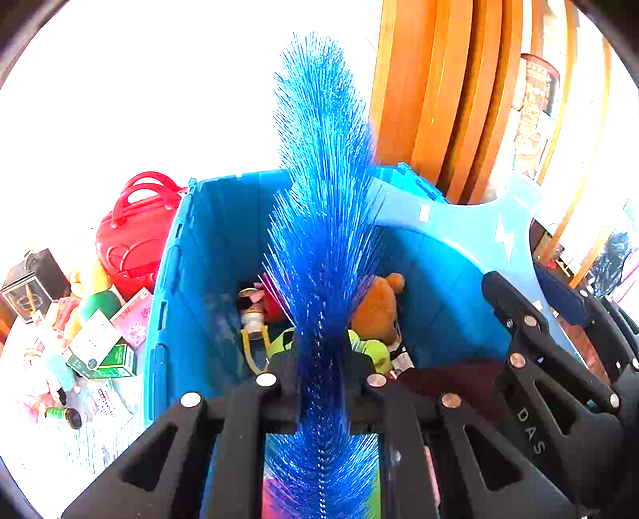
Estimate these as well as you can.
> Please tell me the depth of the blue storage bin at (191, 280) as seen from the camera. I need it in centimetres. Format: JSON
{"estimate_cm": 24.0}
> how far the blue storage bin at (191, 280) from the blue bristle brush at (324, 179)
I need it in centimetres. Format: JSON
{"estimate_cm": 20.3}
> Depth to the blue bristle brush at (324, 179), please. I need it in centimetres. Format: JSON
{"estimate_cm": 10.0}
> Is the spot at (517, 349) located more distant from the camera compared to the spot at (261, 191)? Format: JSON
{"estimate": false}
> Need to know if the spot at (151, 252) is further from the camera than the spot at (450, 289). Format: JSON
{"estimate": true}
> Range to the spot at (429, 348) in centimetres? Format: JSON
{"estimate_cm": 39.2}
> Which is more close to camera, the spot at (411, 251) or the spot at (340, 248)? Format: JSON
{"estimate": "spot at (340, 248)"}
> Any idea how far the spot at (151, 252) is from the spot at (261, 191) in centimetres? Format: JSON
{"estimate_cm": 25.6}
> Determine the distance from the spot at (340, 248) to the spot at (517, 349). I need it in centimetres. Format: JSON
{"estimate_cm": 8.8}
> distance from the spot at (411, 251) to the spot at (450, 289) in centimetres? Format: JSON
{"estimate_cm": 11.2}
